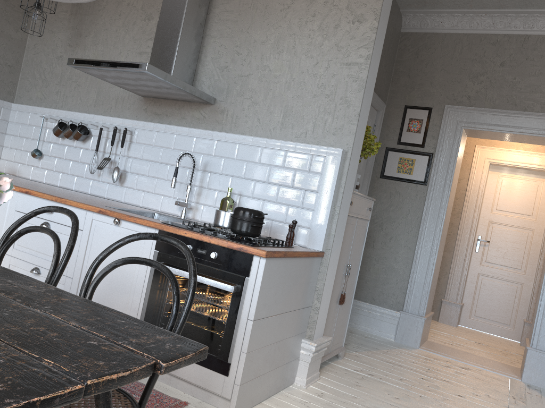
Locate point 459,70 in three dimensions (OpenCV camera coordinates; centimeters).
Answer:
(165, -133, 468)

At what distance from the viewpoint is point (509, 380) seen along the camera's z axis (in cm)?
409

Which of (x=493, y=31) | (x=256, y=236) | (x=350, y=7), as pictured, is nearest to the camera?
(x=256, y=236)

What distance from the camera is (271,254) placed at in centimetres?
235

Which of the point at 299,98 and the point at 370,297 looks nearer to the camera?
the point at 299,98

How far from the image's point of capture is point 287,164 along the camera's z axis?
313 cm

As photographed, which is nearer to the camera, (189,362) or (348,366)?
(189,362)

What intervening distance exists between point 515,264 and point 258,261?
4.84 metres

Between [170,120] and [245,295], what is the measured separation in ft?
6.04

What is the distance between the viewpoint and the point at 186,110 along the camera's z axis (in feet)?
11.8

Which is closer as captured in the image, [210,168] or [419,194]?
[210,168]

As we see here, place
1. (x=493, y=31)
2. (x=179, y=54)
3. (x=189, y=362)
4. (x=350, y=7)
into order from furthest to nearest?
1. (x=493, y=31)
2. (x=179, y=54)
3. (x=350, y=7)
4. (x=189, y=362)

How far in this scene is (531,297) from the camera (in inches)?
229

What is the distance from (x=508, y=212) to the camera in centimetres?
618

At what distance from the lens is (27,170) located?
424cm

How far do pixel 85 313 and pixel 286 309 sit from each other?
1.61m

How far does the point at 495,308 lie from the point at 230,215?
4.66m

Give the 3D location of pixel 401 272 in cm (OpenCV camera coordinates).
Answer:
(109, 69, 473)

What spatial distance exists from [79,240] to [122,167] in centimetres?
100

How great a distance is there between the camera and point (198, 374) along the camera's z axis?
7.99ft

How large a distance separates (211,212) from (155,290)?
2.89 ft

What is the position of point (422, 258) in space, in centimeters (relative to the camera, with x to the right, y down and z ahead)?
(128, 54, 464)

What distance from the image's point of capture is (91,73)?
10.6 ft
